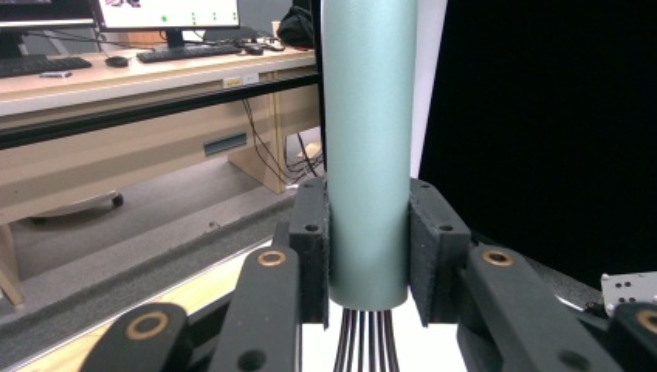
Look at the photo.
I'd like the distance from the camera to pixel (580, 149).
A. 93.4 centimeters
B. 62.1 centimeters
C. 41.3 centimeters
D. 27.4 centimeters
B
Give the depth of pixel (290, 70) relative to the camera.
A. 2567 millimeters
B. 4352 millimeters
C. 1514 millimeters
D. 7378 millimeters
C
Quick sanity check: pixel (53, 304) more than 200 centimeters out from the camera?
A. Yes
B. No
B
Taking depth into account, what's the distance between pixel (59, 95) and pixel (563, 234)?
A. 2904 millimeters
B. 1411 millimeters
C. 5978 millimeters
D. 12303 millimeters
B
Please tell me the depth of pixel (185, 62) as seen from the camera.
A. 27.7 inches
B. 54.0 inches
B
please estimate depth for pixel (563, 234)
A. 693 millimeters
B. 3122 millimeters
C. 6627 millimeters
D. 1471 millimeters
A
